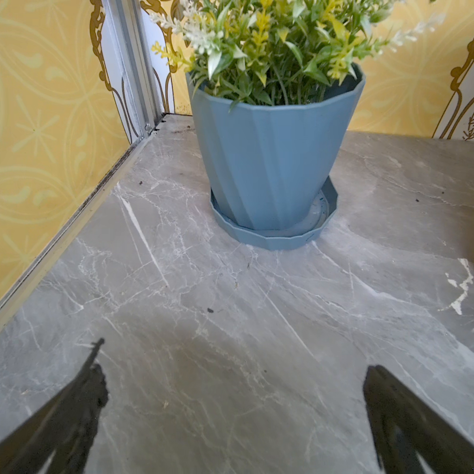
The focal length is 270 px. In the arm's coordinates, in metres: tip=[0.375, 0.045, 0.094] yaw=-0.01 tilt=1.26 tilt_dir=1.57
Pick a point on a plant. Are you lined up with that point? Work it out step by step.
Plant: pixel (276, 143)
Spot straight below the gripper: (232, 435)
Offset right in the picture ≈ 0.031 m
Offset up in the picture ≈ 0.130 m
Picture right, in the arm's axes = (cos(yaw), sin(yaw)) = (cos(-0.01), sin(-0.01)) = (1.000, -0.010)
Picture up, in the arm's axes = (-sin(yaw), cos(yaw)) = (0.010, 1.000)
Move = offset right * picture right + offset up * picture up = 0.031 * (1.000, -0.010) + 0.130 * (0.010, 1.000) = (0.032, 0.130) m
Target = tip + move = (0.375, 0.045) + (0.032, 0.130) = (0.407, 0.175) m
Length of the move = sqrt(0.032^2 + 0.130^2) = 0.134 m
Lined up (within 0.02 m)? 0.134 >= 0.02, so no
